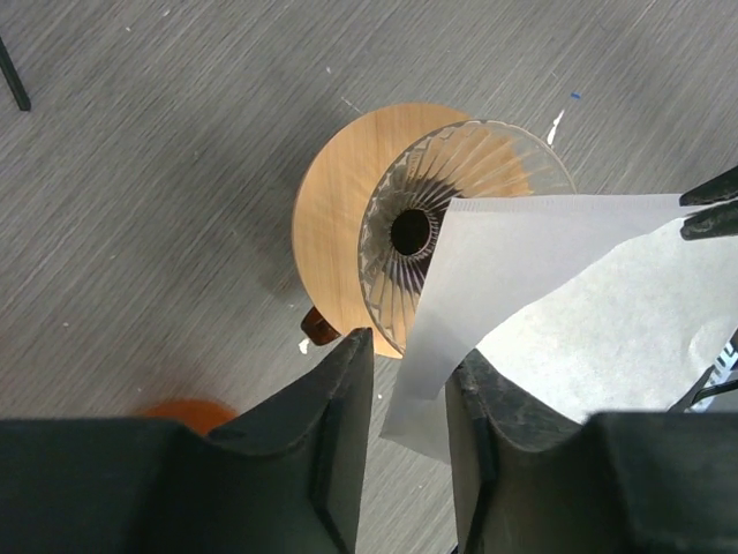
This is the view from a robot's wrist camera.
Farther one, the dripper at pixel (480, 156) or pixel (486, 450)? the dripper at pixel (480, 156)
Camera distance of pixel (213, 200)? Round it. 30 cm
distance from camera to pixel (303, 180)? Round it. 22 cm
